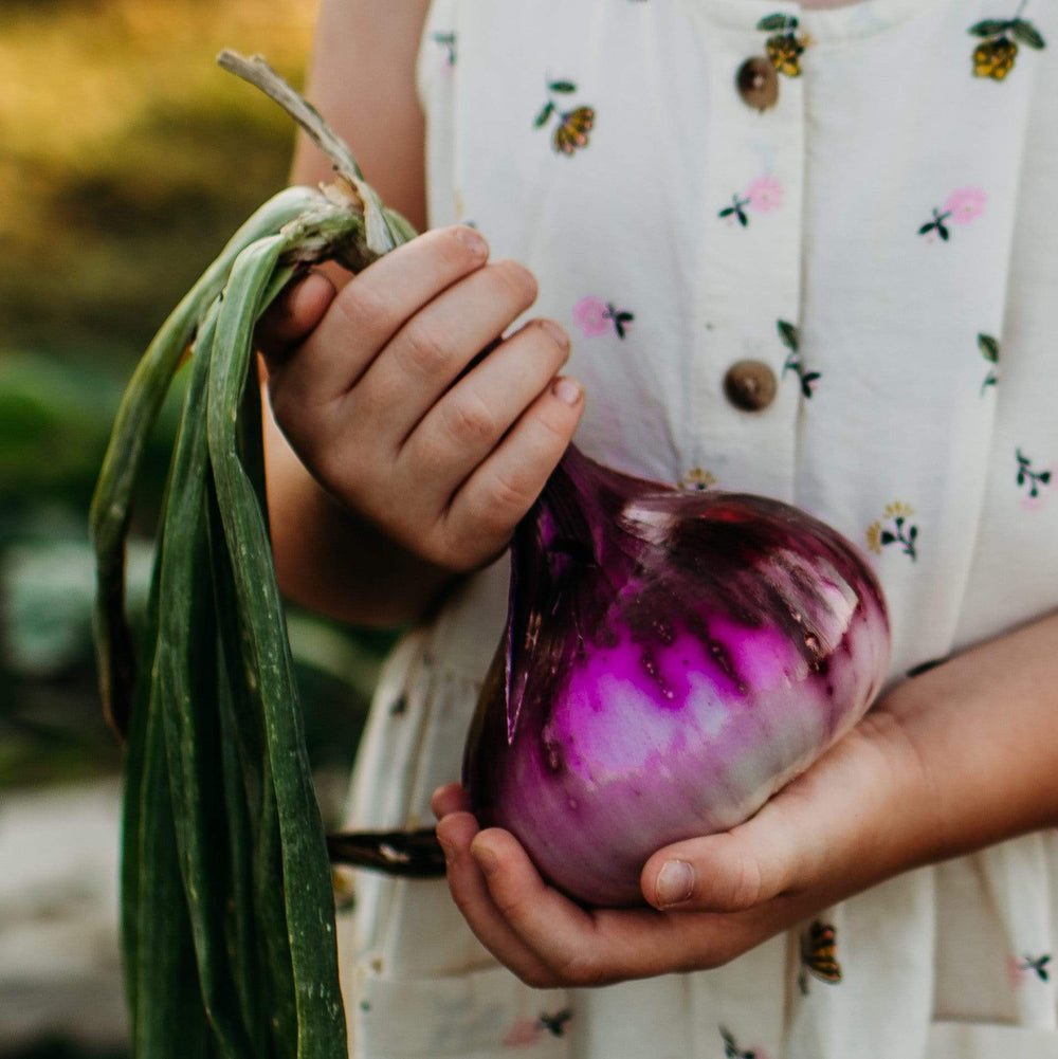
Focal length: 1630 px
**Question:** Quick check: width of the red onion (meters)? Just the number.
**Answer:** 0.092

